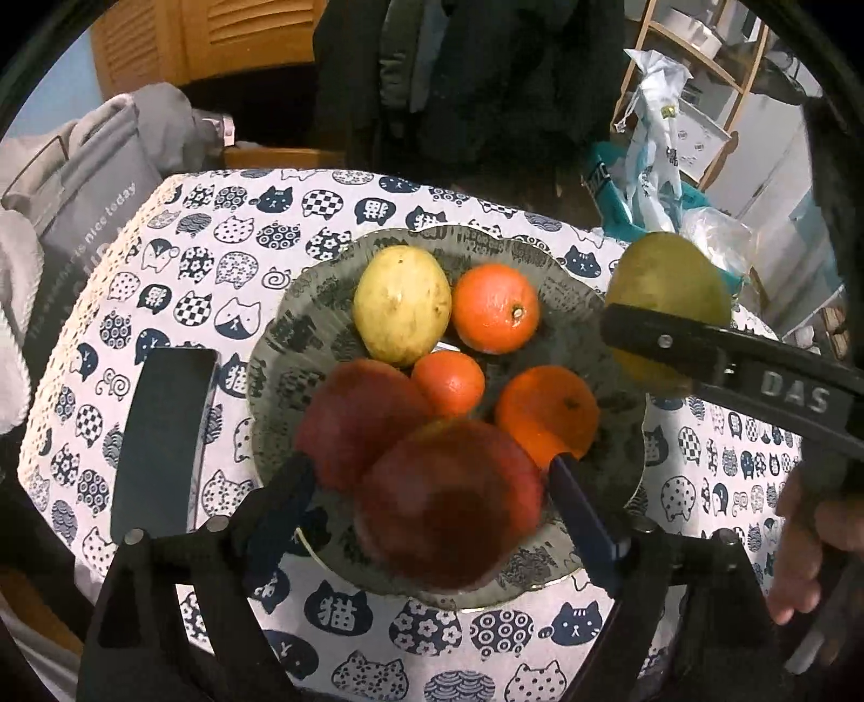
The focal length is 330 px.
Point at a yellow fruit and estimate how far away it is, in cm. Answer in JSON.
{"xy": [403, 288], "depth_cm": 19.2}
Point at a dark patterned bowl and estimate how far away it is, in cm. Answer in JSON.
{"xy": [310, 335], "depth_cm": 23.7}
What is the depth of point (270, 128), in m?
0.600
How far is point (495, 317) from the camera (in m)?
0.205
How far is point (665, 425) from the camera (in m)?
0.213
